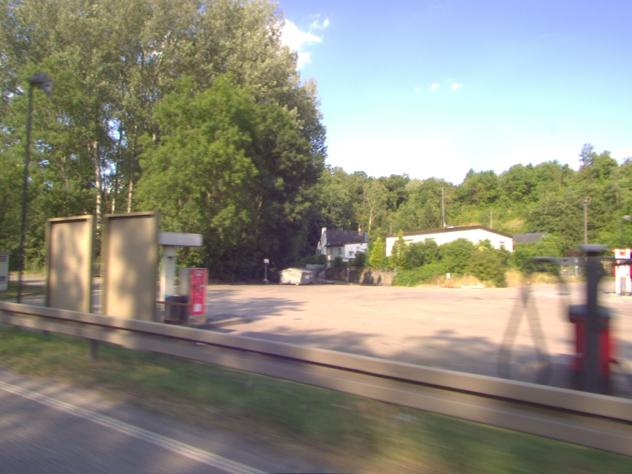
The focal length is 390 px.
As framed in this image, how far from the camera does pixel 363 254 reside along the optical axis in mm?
58072

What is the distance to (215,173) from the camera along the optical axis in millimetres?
29710

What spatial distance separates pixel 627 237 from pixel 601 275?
58.8 metres

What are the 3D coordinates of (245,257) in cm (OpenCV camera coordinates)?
(-606, 168, 3292)

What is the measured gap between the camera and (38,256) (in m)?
32.7

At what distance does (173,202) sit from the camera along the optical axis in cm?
2519

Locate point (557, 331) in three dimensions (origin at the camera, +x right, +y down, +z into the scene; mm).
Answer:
(7128, 2701, 11587)

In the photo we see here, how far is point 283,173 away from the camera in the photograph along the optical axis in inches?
1390

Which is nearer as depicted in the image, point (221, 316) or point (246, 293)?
point (221, 316)

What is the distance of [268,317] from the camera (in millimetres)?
12708

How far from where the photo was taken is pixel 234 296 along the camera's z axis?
2010 centimetres

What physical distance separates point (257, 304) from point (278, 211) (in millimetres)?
16562

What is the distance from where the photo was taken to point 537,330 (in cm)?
1187

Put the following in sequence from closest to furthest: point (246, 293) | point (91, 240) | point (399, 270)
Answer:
1. point (91, 240)
2. point (246, 293)
3. point (399, 270)

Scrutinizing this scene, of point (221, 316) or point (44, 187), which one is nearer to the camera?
point (221, 316)

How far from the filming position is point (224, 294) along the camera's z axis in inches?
835

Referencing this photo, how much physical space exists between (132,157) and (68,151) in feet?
18.2

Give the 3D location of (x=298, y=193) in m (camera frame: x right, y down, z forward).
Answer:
(-1.62, -3.76, 34.76)

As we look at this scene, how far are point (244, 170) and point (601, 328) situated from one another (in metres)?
24.1

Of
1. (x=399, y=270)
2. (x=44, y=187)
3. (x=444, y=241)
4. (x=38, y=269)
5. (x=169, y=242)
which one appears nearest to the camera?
(x=169, y=242)

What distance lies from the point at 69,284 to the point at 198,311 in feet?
11.9

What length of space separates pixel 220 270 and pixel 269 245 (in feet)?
15.3
